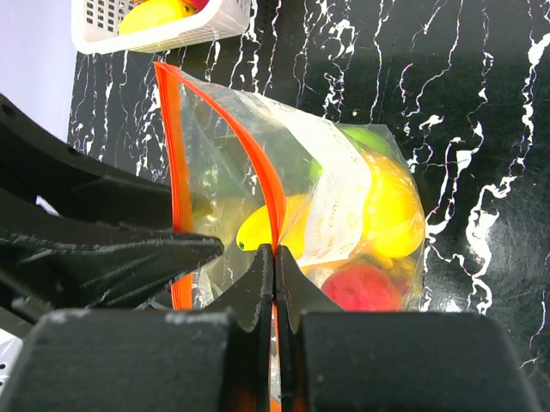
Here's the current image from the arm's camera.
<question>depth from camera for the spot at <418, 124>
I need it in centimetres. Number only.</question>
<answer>34.3</answer>
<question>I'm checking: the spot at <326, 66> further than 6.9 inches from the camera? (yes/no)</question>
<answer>Yes.</answer>
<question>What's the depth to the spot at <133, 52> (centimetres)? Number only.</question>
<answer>55.5</answer>
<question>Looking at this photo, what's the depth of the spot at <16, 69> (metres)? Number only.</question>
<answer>0.586</answer>
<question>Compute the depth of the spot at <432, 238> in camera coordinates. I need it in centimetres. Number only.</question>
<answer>33.7</answer>
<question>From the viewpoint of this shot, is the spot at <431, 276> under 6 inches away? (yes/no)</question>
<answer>No.</answer>
